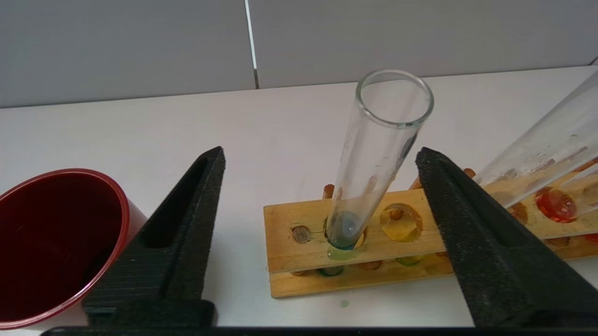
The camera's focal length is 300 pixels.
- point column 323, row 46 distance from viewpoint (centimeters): 30.3
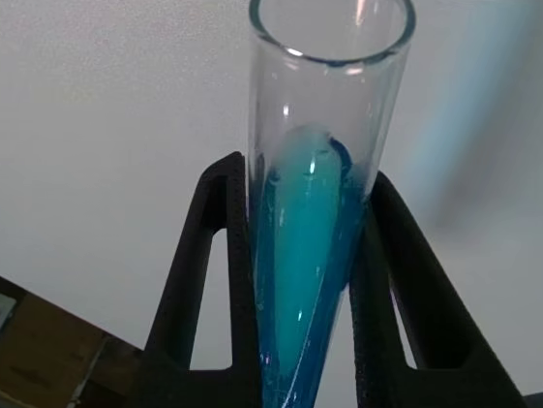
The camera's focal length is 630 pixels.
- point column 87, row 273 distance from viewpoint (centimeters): 37.1
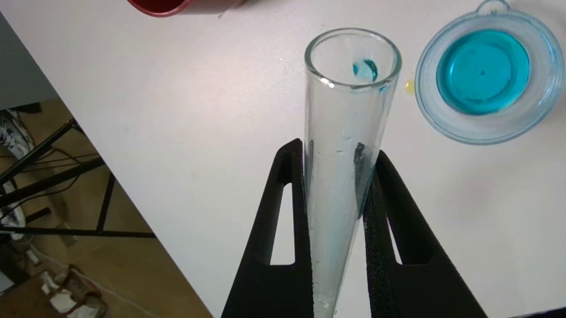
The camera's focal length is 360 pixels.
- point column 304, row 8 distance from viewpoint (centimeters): 30.8
